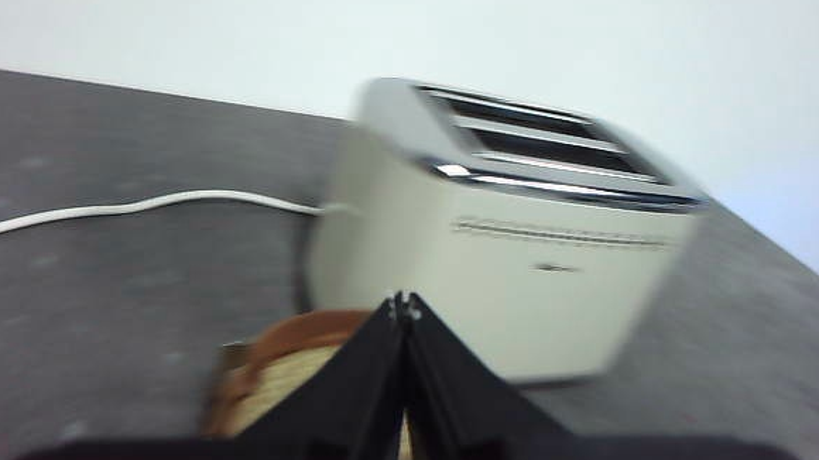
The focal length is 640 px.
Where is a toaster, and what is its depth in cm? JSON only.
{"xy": [535, 220], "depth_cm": 38.3}
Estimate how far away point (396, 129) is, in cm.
38.2
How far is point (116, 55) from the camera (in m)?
0.736
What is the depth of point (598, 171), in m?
0.416
